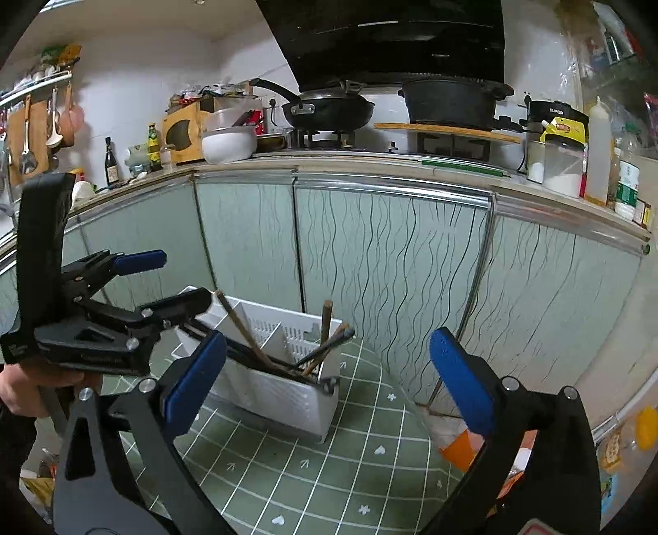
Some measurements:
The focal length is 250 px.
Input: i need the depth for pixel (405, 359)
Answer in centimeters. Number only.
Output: 65.2
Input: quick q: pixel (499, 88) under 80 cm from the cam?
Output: yes
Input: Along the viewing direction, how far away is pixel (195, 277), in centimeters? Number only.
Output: 89.2
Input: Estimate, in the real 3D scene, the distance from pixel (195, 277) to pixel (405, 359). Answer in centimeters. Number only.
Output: 80.1
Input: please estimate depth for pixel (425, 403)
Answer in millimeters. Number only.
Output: 689
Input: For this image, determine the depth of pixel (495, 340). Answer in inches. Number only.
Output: 18.8
